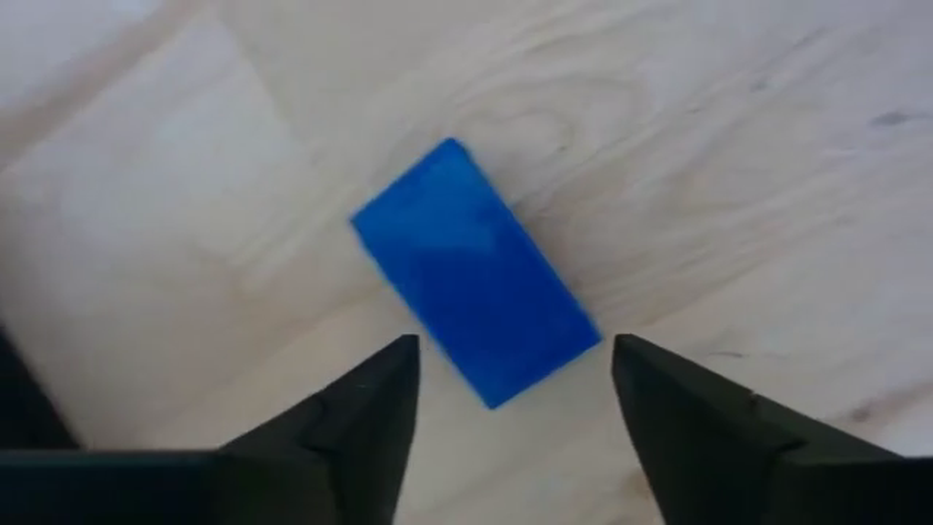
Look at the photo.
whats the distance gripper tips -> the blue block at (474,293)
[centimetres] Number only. 1.6
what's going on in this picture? a blue block is lying on a pale wooden surface, with the dark fingers of a gripper open near it.
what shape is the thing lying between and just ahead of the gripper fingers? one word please rectangular
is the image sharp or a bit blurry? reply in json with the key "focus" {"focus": "a bit blurry"}
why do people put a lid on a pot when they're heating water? it keeps the heat in so the water boils faster.
